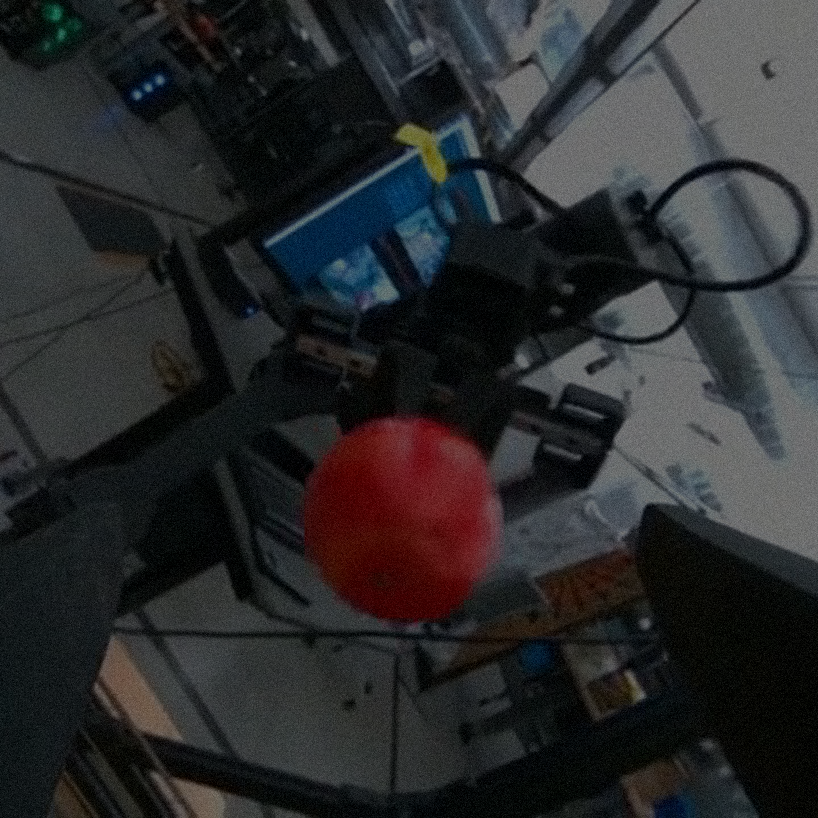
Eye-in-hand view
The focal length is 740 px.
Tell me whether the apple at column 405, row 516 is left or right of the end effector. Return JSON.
{"answer": "right"}
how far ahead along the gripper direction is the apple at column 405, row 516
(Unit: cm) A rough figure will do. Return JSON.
{"answer_cm": 14}
